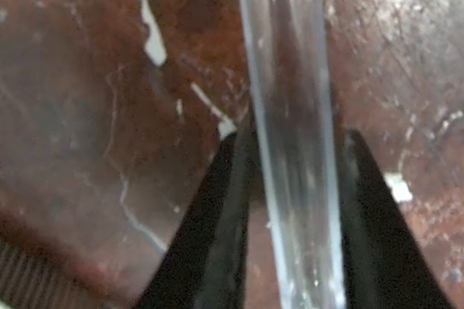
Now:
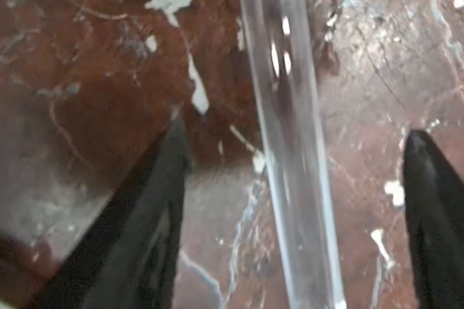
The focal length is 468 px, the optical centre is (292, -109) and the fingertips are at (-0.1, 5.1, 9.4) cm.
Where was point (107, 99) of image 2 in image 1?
[40, 33]
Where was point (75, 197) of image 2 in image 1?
[4, 136]
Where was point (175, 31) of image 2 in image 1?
out of view
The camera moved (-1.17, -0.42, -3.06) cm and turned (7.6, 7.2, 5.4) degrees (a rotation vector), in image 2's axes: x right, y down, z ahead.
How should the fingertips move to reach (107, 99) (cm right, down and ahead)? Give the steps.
Same point in image 1: (40, 33)
Lens distortion: small
Corrected for the turn = (40, 33) rotated by (-7.6, -7.2, -5.4) degrees = (-39, 149)
Parallax in x = -39 - 107 = -146 px
Pixels from centre = -39 - 292 = -331 px
Depth = (focal length * move right - pixels from centre * move ahead) / parallax = (468 * (-1.17) - (-331) * (-3.06)) / (-146) = (-547.56 - 1012.86) / (-146) = -1560.42 / (-146) = 10.7 cm
Right of the camera ~ -4.2 cm
Down from the camera ~ 4.4 cm
Offset = (right, down, depth) - fingertips = (-4.2, 4.4, 10.7) - (-0.1, 5.1, 9.4) = (-4.1, -0.7, 1.3) cm
Between the fingers? maybe
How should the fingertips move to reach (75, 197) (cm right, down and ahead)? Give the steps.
Same point in image 1: (4, 136)
Lens distortion: small
Corrected for the turn = (4, 136) rotated by (-7.6, -7.2, -5.4) degrees = (-84, 286)
Parallax in x = -84 - 75 = -159 px
Pixels from centre = -84 - 292 = -376 px
Depth = (focal length * move right - pixels from centre * move ahead) / parallax = (468 * (-1.17) - (-376) * (-3.06)) / (-159) = (-547.56 - 1150.56) / (-159) = -1698.12 / (-159) = 10.7 cm
Right of the camera ~ -5.0 cm
Down from the camera ~ 6.6 cm
Offset = (right, down, depth) - fingertips = (-5.0, 6.6, 10.7) - (-0.1, 5.1, 9.4) = (-4.9, 1.5, 1.3) cm
Between the fingers? no
